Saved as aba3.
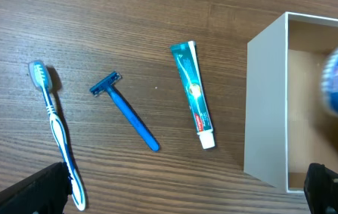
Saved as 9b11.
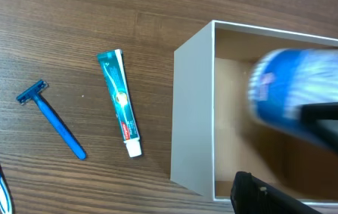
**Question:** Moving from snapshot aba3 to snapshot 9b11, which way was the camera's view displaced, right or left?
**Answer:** right

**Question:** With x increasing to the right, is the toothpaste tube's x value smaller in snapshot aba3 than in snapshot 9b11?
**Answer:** no

